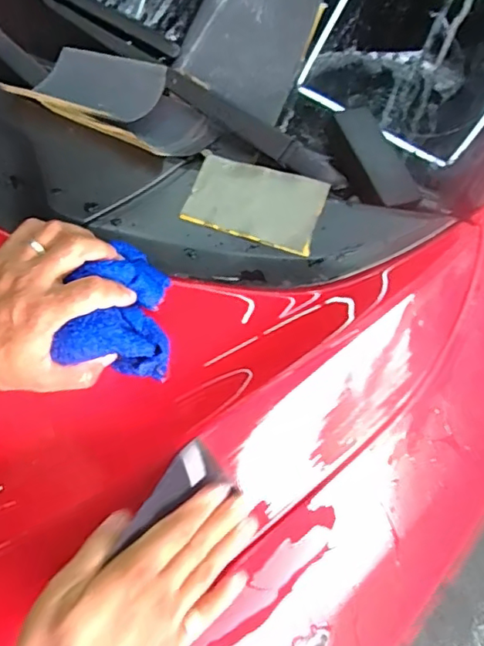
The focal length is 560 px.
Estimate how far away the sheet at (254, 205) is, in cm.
49.9
